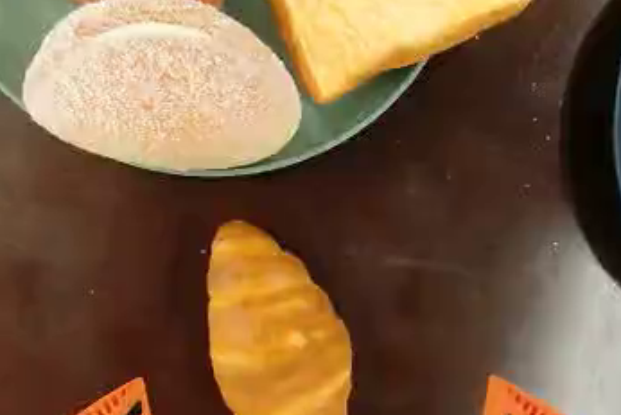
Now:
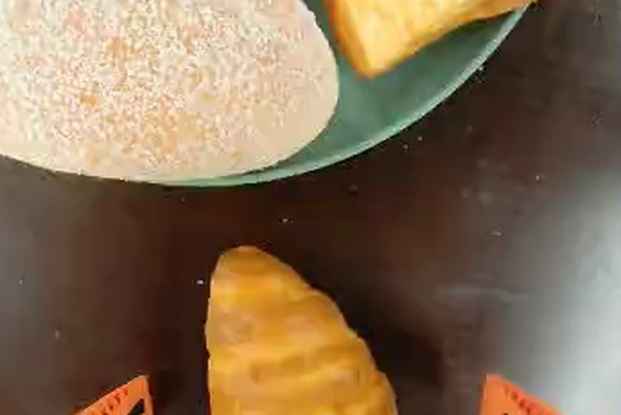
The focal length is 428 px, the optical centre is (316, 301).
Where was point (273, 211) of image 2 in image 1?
[258, 199]
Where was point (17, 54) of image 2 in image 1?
[105, 79]
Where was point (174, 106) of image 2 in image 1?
[197, 112]
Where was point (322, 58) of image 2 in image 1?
[288, 88]
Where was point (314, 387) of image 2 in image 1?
[287, 315]
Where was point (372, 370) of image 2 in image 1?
[330, 310]
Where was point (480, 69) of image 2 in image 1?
[397, 100]
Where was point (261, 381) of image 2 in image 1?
[248, 308]
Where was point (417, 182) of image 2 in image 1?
[362, 179]
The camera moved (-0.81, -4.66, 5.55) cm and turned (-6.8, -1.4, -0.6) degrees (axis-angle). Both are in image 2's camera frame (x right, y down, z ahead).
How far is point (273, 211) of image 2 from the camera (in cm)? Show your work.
Match in image 1: (258, 199)
Lens distortion: small
Without the rotation = (258, 199) rotated by (6.8, 1.4, 0.6) degrees = (268, 143)
Disparity in y = 143 - 211 = -68 px
Pixels from centre = 143 - 301 = -158 px
Depth = (focal length × move down - pixels from centre × move ahead) / disparity = (428 × (-4.66) - (-158) × 5.55) / (-68) = (-1994.48 - (-876.9)) / (-68) = -1117.58 / (-68) = 16.4 cm
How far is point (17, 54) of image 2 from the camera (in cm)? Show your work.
Match in image 1: (105, 79)
Lens distortion: small
Without the rotation = (105, 79) rotated by (6.8, 1.4, 0.6) degrees = (106, 11)
Disparity in x = 106 - 17 = 89 px
Pixels from centre = 106 - 316 = -210 px
Depth = (focal length × move right - pixels from centre × move ahead) / disparity = (428 × (-0.81) - (-210) × 5.55) / 89 = (-346.68 - (-1165.5)) / 89 = 818.82 / 89 = 9.2 cm
